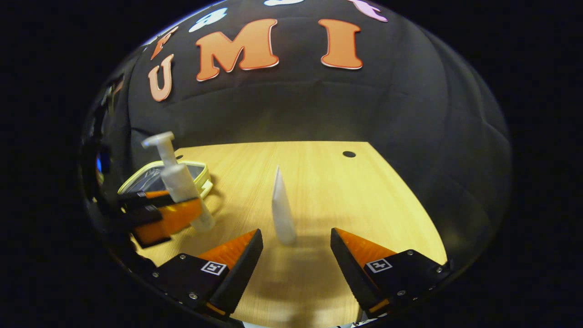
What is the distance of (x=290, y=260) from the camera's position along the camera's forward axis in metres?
0.211

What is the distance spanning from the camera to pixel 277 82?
47.7 centimetres

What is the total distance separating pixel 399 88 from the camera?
445 millimetres

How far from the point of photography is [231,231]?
10.52 inches

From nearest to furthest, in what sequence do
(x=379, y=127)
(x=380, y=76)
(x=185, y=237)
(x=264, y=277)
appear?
(x=264, y=277) → (x=185, y=237) → (x=380, y=76) → (x=379, y=127)

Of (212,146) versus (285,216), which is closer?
(285,216)

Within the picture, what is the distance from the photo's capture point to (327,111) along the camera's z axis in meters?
0.571

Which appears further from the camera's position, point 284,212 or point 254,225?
point 254,225

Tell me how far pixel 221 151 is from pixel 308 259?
62.6 cm

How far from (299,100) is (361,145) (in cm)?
36.7

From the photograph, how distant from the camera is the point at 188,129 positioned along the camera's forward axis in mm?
622

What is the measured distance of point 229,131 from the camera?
645 millimetres

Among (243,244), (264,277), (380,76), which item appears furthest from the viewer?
(380,76)

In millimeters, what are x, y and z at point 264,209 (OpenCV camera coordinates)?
(-64, 111, 328)

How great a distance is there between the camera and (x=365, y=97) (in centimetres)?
51.4

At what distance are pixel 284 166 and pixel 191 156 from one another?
509mm

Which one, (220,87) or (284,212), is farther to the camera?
(220,87)

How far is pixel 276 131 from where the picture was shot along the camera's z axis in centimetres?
65.0

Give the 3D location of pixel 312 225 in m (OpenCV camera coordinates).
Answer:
(0.043, 0.135, 0.281)

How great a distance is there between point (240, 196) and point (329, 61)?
0.624 metres

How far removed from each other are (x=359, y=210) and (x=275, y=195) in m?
0.218

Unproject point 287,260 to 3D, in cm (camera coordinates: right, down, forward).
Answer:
(-0.8, 18.6, 21.0)

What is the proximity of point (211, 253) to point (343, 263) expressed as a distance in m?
0.110
